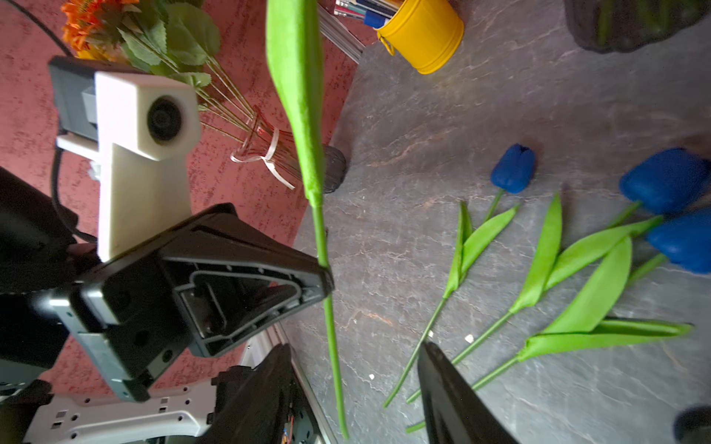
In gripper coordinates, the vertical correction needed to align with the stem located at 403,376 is 21.8 centimetres down.
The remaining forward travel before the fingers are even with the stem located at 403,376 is 13.4 centimetres.
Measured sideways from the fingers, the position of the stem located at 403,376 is 6.5 centimetres right.
